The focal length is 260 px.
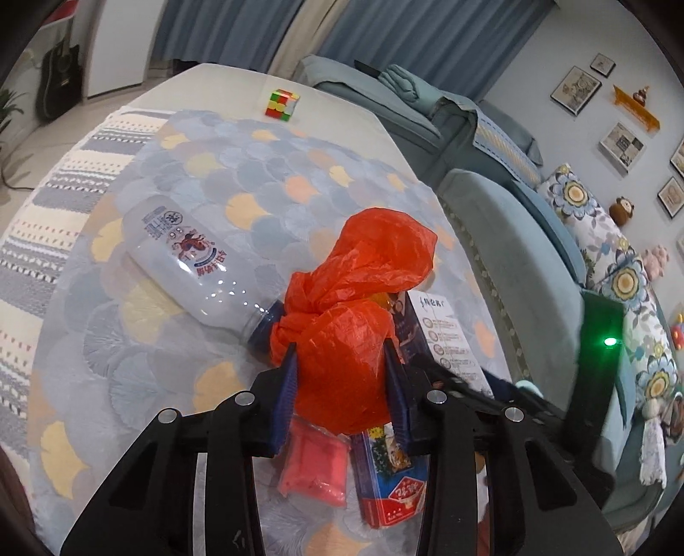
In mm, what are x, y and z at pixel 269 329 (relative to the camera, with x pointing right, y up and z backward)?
(-49, -30, -167)

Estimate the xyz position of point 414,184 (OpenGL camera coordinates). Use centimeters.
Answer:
(15.4, 21.4, -52.9)

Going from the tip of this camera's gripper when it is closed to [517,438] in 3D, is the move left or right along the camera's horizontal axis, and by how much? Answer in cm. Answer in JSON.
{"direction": "right", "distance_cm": 4.8}

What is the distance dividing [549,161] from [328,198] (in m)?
1.931

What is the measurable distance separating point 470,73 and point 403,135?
1.514 meters

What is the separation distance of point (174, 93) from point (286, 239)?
49.1 centimetres

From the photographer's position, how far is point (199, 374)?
15.8cm

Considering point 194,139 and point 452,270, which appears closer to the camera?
point 194,139

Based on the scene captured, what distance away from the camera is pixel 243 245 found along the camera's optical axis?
0.239 metres

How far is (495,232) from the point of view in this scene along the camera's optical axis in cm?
88.1

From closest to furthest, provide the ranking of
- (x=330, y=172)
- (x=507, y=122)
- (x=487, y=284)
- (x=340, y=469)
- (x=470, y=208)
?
(x=340, y=469)
(x=330, y=172)
(x=487, y=284)
(x=470, y=208)
(x=507, y=122)

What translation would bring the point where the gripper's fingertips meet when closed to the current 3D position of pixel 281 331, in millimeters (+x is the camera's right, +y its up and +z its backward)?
(-33, 9, -8)

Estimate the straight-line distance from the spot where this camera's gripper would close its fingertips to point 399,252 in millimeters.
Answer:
66

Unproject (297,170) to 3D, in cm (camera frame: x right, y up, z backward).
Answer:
(-6.5, 16.0, -34.8)

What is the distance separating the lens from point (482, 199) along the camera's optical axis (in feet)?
3.085

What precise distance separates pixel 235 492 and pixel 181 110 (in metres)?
0.529

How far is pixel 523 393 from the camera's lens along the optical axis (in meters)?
0.161

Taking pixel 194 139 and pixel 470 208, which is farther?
pixel 470 208

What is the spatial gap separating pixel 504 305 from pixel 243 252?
0.903m

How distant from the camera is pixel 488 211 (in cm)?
91.4

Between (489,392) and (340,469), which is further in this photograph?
(489,392)

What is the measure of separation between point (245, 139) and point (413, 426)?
0.415 meters

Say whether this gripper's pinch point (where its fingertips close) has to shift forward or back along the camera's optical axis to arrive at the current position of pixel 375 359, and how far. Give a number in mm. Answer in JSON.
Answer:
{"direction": "back", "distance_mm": 26}

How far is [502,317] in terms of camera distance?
2.710 feet

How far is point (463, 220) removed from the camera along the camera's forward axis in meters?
1.032

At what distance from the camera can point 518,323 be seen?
2.495ft

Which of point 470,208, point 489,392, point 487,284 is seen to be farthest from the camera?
point 470,208
